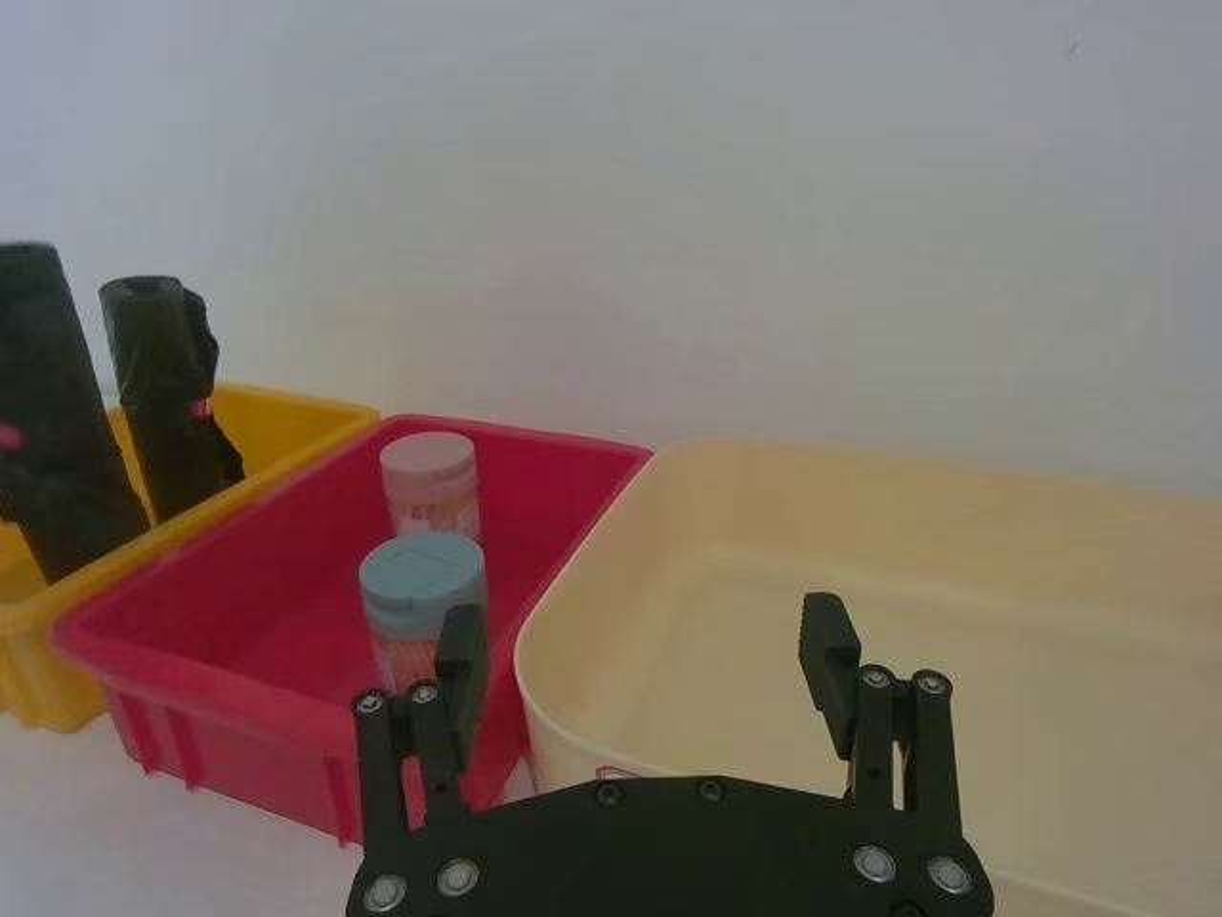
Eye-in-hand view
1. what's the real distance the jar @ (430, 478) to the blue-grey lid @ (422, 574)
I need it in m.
0.10
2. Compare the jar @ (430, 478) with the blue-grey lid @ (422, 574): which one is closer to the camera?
blue-grey lid
